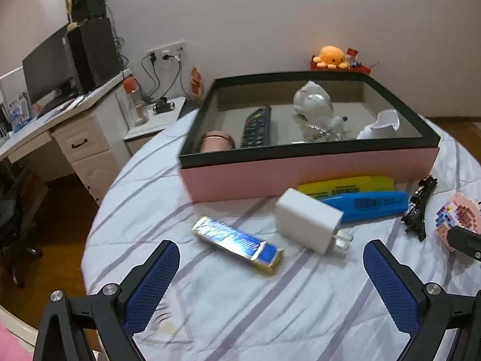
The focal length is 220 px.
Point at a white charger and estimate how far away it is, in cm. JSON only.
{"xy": [309, 220], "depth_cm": 16.0}
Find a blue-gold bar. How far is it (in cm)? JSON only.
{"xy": [239, 245], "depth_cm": 16.8}
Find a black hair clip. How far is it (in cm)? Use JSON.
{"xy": [417, 207], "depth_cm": 18.0}
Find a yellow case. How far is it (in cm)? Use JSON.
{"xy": [345, 186], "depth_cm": 20.5}
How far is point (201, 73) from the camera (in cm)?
116.1
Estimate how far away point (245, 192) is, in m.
0.217
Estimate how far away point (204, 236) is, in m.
0.177
